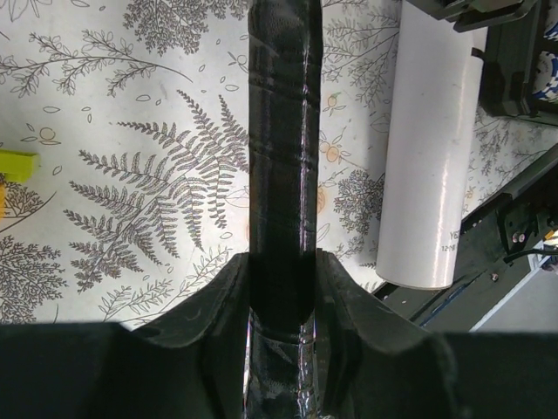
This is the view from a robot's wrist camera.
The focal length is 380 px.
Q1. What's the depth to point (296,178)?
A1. I'd say 12.1 cm.

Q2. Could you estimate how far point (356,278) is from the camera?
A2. Estimated at 34.3 cm.

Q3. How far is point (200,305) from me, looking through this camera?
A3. The camera is 8.9 cm from point (200,305).

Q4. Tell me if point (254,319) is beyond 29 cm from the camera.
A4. nope

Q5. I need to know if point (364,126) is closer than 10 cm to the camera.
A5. nope

